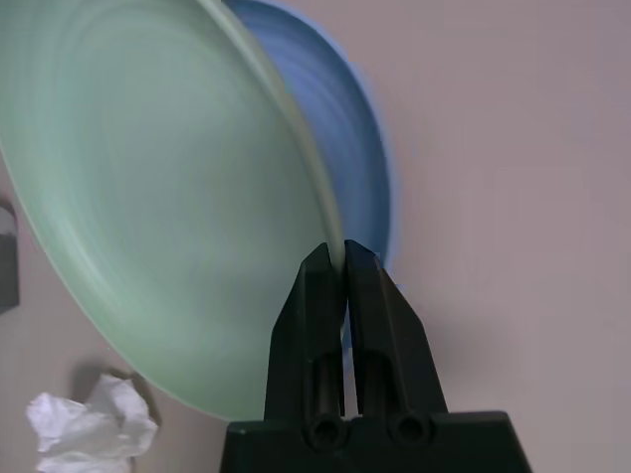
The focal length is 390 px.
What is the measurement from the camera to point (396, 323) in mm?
89

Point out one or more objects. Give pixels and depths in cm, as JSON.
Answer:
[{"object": "pale blue plate", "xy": [350, 128], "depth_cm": 20.9}]

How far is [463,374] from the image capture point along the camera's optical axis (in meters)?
0.166

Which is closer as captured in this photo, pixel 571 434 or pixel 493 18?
pixel 571 434

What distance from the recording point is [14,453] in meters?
0.253

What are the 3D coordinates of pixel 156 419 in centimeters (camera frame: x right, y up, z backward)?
(-8.9, -10.3, -21.7)

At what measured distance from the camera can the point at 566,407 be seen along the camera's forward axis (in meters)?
0.150

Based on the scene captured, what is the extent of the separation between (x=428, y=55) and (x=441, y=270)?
11.3 centimetres

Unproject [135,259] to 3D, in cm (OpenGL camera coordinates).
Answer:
(-8.3, -1.1, -18.1)

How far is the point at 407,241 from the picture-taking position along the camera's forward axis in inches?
7.36

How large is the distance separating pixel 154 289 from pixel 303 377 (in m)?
0.127

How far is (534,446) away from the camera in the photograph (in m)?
0.150

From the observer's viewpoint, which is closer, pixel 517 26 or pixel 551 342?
pixel 551 342

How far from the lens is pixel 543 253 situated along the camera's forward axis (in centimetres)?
16.5

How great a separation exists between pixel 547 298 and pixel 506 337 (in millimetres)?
23

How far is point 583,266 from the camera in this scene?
0.158 m

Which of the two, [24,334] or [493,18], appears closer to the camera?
[493,18]

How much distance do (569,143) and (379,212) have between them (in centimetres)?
8.7
